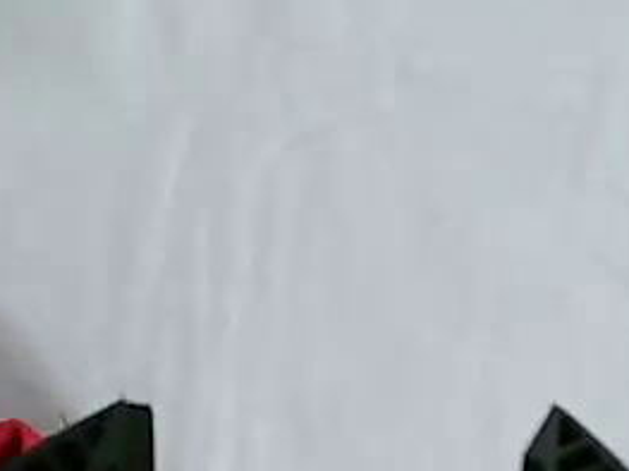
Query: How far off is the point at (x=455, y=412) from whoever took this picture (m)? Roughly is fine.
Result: Approximately 0.25m.
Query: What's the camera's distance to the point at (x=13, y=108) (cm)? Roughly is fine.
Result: Approximately 23cm.
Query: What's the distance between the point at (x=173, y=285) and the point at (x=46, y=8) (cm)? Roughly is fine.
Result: Approximately 6cm.
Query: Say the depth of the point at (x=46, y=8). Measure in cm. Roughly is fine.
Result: Approximately 22cm.
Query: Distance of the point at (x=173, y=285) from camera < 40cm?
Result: Yes.
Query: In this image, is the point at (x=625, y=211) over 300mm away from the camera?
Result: No.
